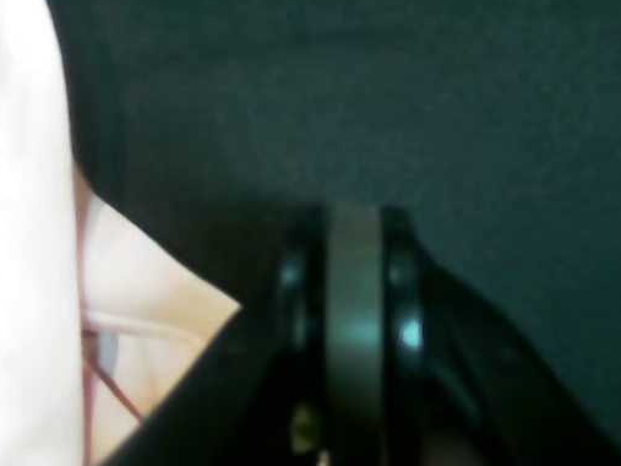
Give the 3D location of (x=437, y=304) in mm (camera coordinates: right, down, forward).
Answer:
(17, 10, 88)

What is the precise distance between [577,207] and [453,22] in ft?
0.175

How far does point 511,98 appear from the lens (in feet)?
0.528

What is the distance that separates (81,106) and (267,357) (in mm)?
97

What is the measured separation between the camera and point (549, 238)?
0.163 m

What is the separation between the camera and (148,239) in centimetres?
15.3

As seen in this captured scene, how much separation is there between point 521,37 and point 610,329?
0.075m

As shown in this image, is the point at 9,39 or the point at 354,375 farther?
the point at 9,39

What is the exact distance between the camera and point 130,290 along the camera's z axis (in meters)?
0.154

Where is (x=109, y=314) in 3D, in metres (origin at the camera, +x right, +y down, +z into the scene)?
(-0.045, 0.019, 0.154)

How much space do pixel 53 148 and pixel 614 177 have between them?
12.8 centimetres

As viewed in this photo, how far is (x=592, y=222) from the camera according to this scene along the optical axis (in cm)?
16.3

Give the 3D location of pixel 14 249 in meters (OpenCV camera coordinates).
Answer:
(-0.061, 0.004, 0.145)

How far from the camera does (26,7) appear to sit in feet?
0.439

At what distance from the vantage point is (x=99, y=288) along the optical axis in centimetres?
15.3

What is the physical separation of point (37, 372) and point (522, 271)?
115 millimetres

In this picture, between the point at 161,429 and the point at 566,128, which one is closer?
the point at 161,429

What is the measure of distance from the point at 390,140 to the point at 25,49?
0.077 meters

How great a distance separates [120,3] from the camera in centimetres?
15.6

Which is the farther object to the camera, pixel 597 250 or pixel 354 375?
pixel 597 250

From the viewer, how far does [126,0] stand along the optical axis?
0.156m
